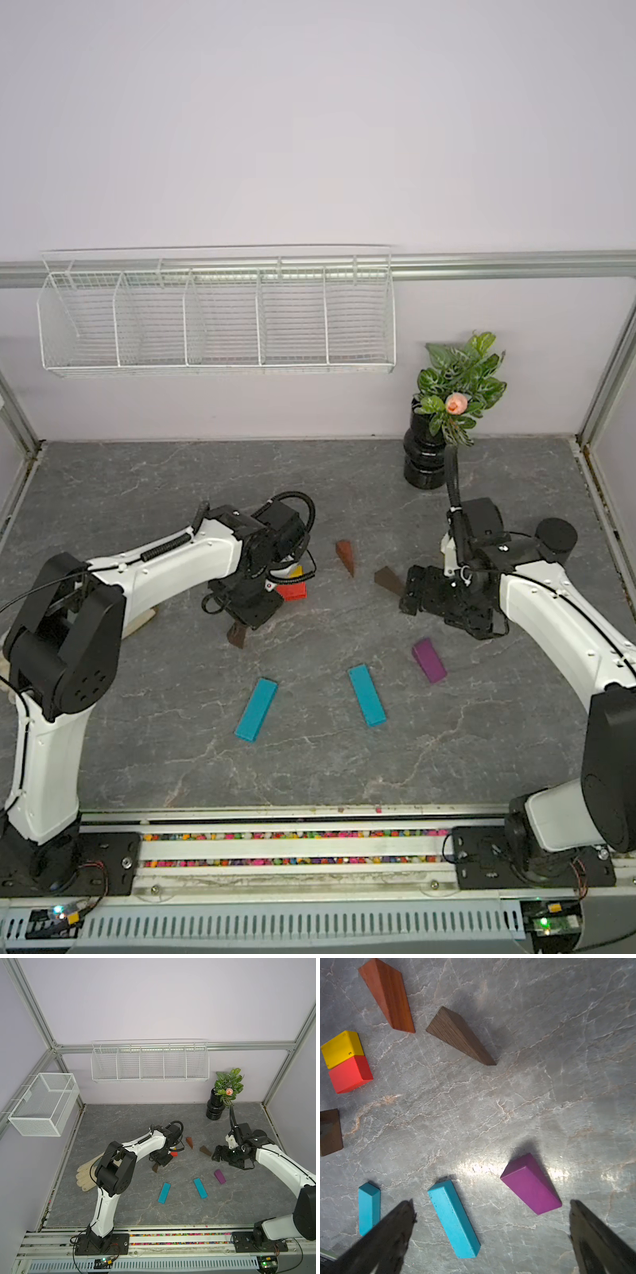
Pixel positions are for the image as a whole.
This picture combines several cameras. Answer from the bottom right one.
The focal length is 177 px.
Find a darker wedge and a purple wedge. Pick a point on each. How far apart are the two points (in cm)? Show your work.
Darker wedge: pixel (461, 1037), depth ≈ 14.8 cm
Purple wedge: pixel (531, 1185), depth ≈ 16.3 cm
Gap in the image plane ≈ 13.6 cm
Depth gap = 16.3 - 14.8 = 1.5 cm
Total distance = √(gap in the image plane² + depth gap²) = √(13.6² + 1.5²) = 13.7 cm
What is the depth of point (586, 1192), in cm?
16.7
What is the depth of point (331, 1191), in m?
0.33
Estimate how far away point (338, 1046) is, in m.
0.22
